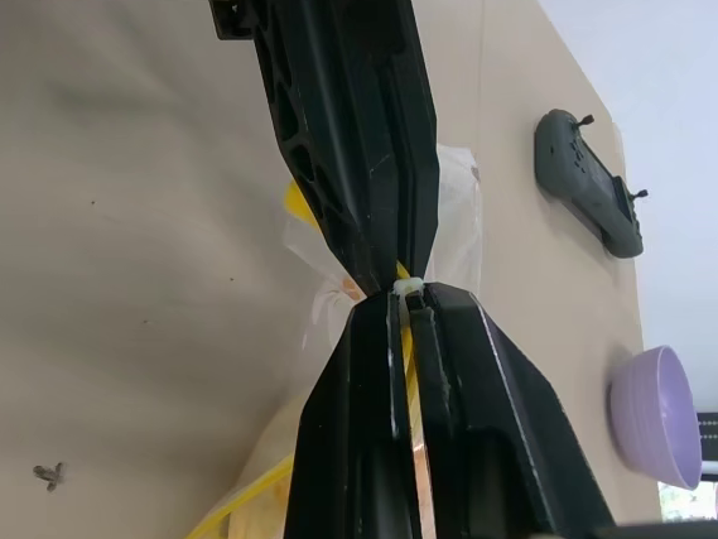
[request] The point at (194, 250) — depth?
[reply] It's 19.1 centimeters away.
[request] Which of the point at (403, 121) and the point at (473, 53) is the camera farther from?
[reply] Probably the point at (473, 53).
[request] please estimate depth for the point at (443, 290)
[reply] It's about 8.6 centimeters away.
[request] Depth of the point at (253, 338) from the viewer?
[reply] About 20.3 centimeters from the camera.
